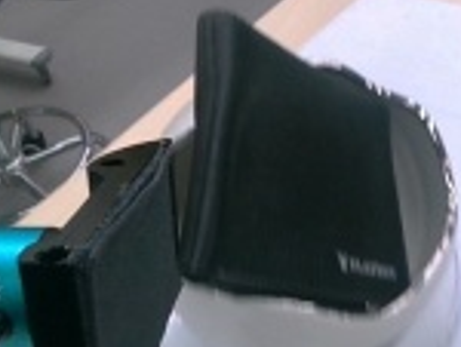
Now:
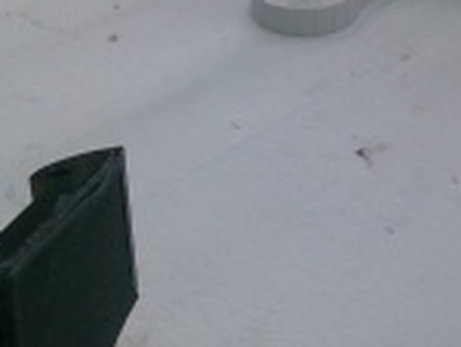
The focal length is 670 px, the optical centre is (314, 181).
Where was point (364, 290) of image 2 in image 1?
out of view
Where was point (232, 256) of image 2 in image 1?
out of view
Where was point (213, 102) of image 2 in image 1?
out of view
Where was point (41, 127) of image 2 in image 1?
out of view
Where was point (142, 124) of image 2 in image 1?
out of view
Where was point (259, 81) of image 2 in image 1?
out of view
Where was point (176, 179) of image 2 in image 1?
out of view
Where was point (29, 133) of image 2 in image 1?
out of view
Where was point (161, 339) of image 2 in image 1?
out of view
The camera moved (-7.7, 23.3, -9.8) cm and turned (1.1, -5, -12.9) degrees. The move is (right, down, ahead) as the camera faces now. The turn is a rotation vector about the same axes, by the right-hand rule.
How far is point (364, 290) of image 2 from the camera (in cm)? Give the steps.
Match in image 1: out of view, so can't triangulate
Depth ≈ 22.9 cm
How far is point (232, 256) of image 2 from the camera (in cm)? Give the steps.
Match in image 1: out of view, so can't triangulate
Depth ≈ 24.1 cm
